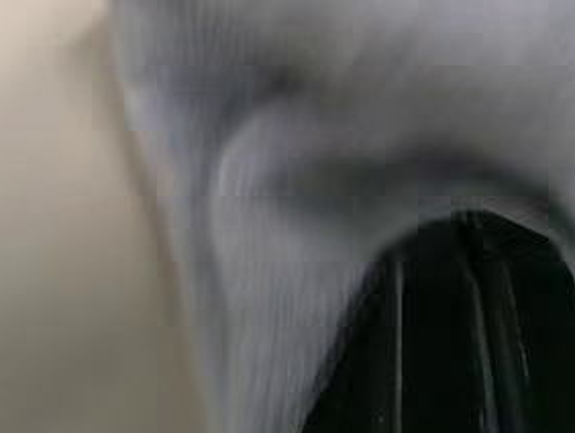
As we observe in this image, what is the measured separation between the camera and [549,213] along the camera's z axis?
0.079 metres

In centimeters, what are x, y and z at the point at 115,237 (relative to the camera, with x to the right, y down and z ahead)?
(-2.1, 0.3, 10.5)

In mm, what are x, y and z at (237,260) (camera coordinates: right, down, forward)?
(-6, 5, 96)

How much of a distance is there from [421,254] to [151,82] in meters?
0.047

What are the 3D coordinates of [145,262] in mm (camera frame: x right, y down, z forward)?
(-17, 5, 102)

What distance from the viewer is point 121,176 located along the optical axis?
4.19 inches

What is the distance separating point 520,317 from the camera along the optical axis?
0.068 meters

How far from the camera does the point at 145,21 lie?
104 mm

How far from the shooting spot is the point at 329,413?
6.6 cm

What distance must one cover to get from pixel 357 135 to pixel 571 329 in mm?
35

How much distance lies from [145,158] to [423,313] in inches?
1.94

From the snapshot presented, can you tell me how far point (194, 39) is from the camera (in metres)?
0.101

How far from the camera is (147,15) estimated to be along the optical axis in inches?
4.10

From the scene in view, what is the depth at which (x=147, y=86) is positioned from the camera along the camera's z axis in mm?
105

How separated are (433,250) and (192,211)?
3.6 centimetres

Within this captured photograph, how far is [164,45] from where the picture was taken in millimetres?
104
